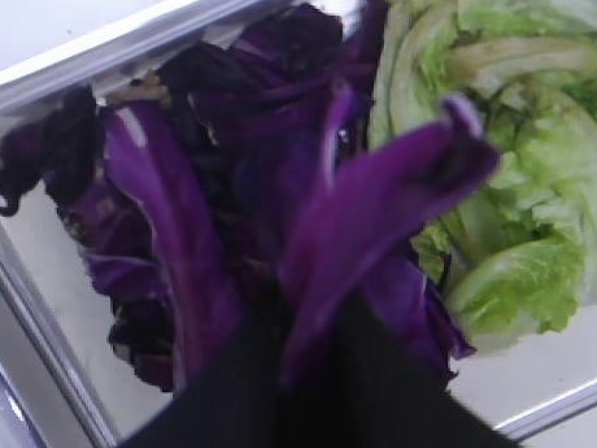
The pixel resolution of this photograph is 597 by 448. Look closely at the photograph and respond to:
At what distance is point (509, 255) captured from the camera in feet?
0.607

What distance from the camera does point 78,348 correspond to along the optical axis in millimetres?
207

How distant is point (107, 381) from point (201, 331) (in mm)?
56

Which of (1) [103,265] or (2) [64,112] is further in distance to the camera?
(1) [103,265]

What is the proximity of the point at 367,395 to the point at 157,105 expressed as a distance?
115 mm

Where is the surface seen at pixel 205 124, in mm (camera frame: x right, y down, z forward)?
(-25, -27, 173)

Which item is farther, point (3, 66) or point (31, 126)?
point (3, 66)

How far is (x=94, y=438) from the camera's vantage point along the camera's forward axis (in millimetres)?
215

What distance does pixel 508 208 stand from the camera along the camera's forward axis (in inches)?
7.08

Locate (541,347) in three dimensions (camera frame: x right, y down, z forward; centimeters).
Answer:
(8.4, 4.2, 22.4)

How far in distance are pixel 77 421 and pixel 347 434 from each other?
0.506 ft

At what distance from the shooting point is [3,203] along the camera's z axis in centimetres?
18.9

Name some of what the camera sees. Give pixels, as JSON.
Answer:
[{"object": "cabbage", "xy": [375, 205]}]

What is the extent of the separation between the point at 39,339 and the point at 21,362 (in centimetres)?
1.0

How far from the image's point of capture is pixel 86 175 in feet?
0.554

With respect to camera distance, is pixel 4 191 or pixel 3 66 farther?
pixel 3 66

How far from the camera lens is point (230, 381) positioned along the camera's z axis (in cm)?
8.4

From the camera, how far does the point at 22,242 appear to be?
0.195 metres
